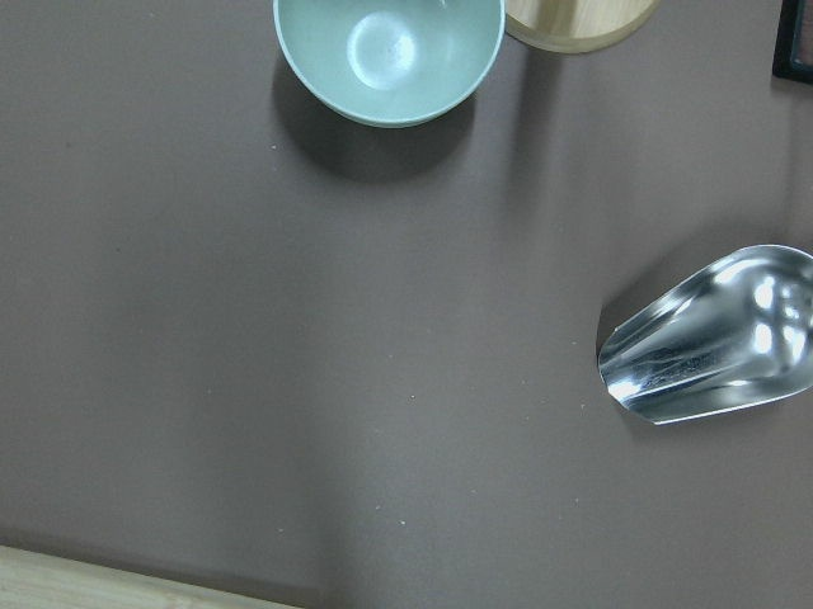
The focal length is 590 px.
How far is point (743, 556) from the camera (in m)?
0.402
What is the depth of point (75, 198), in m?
0.380
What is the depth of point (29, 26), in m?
0.381
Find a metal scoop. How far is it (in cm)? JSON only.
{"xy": [724, 343], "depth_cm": 38.5}
